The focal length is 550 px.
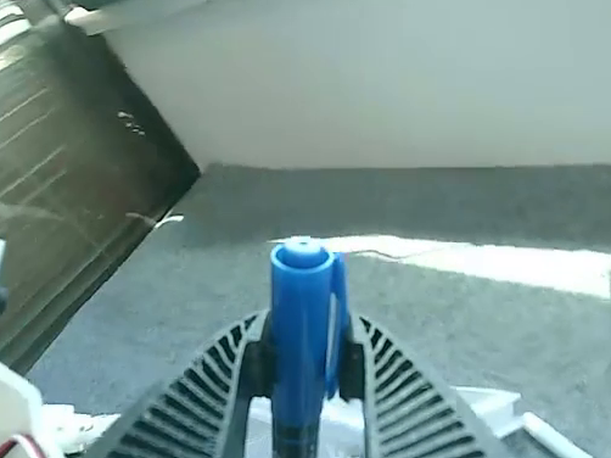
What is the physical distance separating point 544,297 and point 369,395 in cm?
36.8

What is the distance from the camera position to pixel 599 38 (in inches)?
16.28

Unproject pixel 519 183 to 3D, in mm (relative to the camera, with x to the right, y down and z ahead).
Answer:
(208, -44, 524)

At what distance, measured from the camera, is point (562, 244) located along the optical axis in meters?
0.45

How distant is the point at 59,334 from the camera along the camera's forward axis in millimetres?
733

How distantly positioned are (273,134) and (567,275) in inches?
15.77

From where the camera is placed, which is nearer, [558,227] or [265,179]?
[558,227]

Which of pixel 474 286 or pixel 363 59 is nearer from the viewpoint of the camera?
pixel 474 286

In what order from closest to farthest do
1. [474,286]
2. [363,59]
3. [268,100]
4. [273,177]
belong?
1. [474,286]
2. [363,59]
3. [268,100]
4. [273,177]

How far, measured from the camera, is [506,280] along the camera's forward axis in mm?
451

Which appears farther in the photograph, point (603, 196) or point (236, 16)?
point (236, 16)

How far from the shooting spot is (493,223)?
0.50 metres

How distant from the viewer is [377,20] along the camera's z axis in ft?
1.63

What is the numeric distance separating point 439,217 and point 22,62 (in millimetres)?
533

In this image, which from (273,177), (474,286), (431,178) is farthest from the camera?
(273,177)

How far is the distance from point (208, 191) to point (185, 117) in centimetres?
11.3

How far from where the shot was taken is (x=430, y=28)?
1.566 feet

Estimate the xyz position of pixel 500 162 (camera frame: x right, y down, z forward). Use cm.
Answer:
(20.0, -6.8, 55.2)

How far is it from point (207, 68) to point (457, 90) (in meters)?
0.31

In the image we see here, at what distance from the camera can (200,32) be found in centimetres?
62.0

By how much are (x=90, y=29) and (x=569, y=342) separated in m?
0.60

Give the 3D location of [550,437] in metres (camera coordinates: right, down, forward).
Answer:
(0.153, 0.131, 0.339)

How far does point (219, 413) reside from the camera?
97mm
